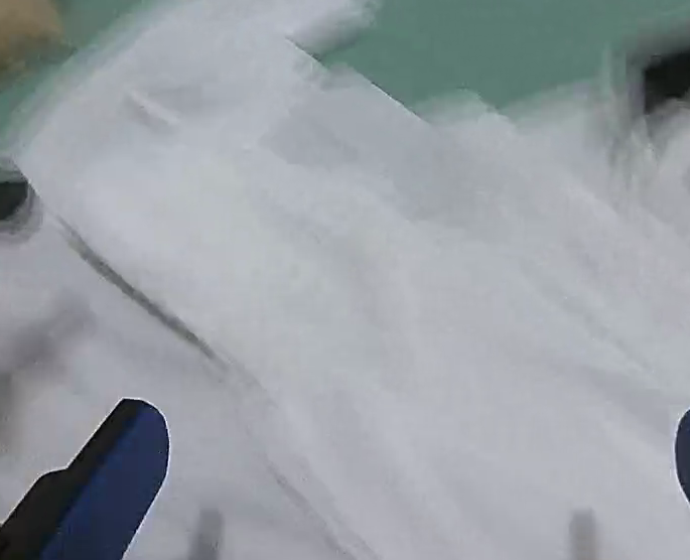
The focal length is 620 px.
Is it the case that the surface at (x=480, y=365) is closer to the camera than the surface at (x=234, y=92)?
yes

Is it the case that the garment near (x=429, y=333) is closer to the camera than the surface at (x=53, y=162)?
yes

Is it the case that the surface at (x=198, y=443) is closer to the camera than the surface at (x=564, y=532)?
no

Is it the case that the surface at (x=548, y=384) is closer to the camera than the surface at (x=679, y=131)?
yes

